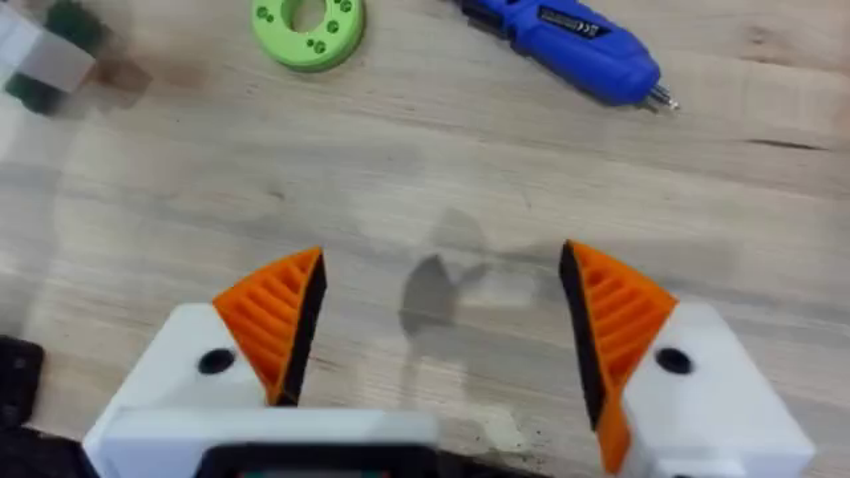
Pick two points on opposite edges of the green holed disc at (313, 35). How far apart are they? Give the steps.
Real span ≈ 8.3 cm
Edges: (256, 35), (360, 35)
Span in pixels = 360 - 256 = 104 px
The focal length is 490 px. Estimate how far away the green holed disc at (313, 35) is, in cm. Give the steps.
Depth = focal length · real span / span in pixels = 490 · 8.3 / 104 = 39.1 cm
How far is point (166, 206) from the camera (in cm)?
41.4
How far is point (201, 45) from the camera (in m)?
0.415
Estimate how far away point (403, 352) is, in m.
0.388
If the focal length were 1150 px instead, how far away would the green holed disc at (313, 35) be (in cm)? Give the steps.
Depth = focal length · real span / span in pixels = 1150 · 8.3 / 104 = 91.8 cm
